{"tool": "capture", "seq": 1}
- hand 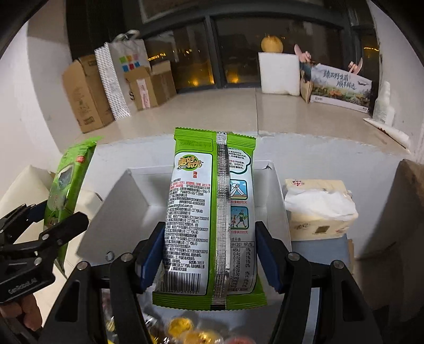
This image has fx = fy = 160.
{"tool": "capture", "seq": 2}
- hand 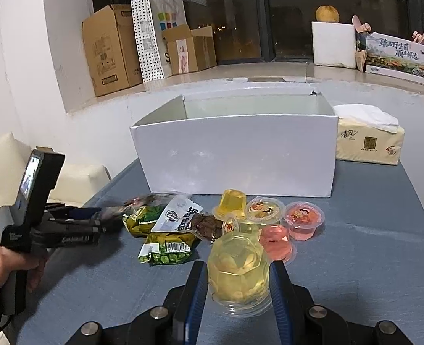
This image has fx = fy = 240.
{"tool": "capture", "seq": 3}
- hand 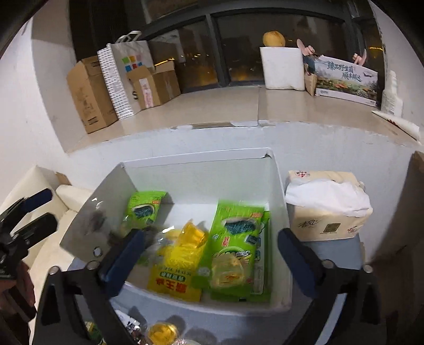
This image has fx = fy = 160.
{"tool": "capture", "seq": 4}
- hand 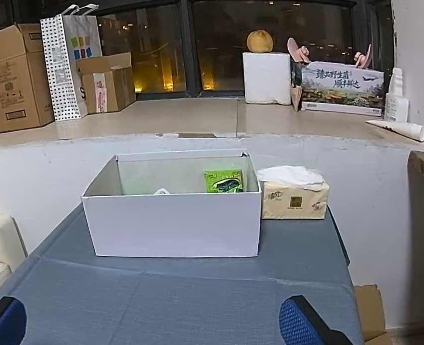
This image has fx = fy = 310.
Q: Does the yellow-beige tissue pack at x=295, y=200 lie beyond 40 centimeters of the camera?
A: yes
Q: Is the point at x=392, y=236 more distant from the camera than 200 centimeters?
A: no
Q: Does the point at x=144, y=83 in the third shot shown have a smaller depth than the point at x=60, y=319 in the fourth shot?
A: no
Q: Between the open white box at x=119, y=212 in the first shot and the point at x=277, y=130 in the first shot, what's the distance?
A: approx. 36.6 centimeters
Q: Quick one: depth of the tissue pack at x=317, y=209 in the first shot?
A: approx. 20.3 centimeters
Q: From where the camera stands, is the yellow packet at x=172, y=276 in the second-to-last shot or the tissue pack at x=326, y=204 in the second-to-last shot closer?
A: the tissue pack
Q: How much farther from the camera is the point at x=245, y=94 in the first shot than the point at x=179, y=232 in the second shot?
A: 31.4 centimeters
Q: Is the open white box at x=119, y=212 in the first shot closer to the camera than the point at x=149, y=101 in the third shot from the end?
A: yes
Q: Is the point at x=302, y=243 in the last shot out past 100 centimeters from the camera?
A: no
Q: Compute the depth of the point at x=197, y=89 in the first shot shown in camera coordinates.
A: approx. 77.9 centimeters
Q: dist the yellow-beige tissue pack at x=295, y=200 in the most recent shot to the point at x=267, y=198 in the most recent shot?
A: approx. 5.6 centimeters
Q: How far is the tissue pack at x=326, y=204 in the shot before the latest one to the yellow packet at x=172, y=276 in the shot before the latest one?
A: approx. 22.7 centimeters
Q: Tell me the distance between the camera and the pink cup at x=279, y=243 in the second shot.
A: approx. 22.4 centimeters
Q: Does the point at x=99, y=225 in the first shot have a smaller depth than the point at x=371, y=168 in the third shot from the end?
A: yes
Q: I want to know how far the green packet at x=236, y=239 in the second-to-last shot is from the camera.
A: approx. 21.3 centimeters
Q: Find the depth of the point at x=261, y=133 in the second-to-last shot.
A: approx. 30.1 centimeters
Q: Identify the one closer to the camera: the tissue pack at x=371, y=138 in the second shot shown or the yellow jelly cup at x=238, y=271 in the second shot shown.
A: the yellow jelly cup
